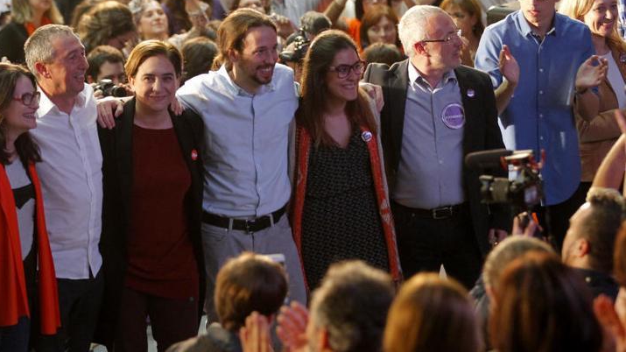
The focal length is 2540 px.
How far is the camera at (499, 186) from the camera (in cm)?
885.9
